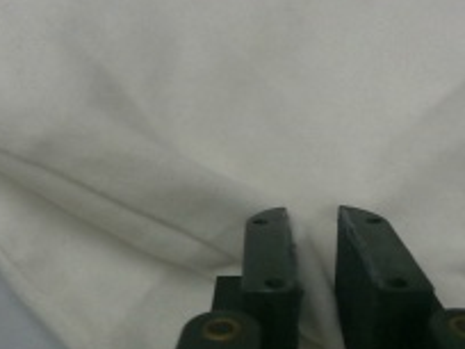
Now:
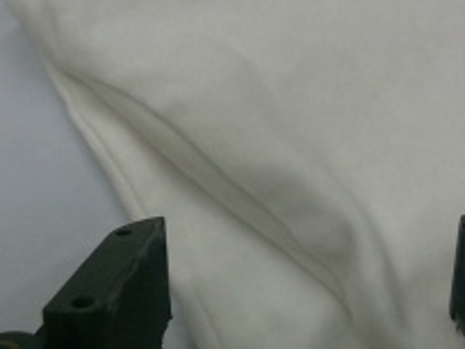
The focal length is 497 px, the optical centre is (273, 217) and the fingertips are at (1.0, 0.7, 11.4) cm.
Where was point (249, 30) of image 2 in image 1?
[92, 29]
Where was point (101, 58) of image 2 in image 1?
out of view
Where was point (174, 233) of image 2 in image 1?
[53, 282]
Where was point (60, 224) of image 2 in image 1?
out of view
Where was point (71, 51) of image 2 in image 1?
out of view
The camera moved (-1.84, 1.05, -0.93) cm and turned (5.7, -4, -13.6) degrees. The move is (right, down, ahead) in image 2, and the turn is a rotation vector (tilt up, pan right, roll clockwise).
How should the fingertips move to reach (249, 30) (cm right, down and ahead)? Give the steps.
Same point in image 1: (92, 29)
Lens distortion: small
Without the rotation = (92, 29) rotated by (-5.7, 4, 13.6) degrees = (176, 55)
Disparity in x = 176 − 249 = -73 px
Pixels from centre = 176 − 273 = -97 px
Depth = (focal length × move right − pixels from centre × move ahead) ÷ disparity = (497 × (-1.84) − (-97) × (-0.93)) ÷ (-73) = (-914.48 − 90.21) ÷ (-73) = -1004.69 ÷ (-73) = 13.8 cm
Right of the camera = (x − centre x) × depth ÷ focal length = (249 − 273) × 13.8 ÷ 497 = -0.7 cm
Down from the camera = (y − centre y) × depth ÷ focal length = (30 − 217) × 13.8 ÷ 497 = -5.2 cm
From the fingertips = (right, down, depth) − fingertips = (-0.7, -5.2, 13.8) − (1.0, 0.7, 11.4) = (-1.7, -5.9, 2.4) cm
Would closing now pinch that exact spot? no
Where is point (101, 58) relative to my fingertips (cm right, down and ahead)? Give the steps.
Same point in image 1: out of view, so can't triangulate
Estimated depth ≈ 11.9 cm
Right of the camera = (x − centre x) × depth ÷ focal length = (101 − 273) × 11.9 ÷ 497 = -4.1 cm
Down from the camera = (y − centre y) × depth ÷ focal length = (58 − 217) × 11.9 ÷ 497 = -3.8 cm
From the fingertips = (right, down, depth) − fingertips = (-4.1, -3.8, 11.9) − (1.0, 0.7, 11.4) = (-5.1, -4.5, 0.5) cm
Would closing now pinch that exact spot? no
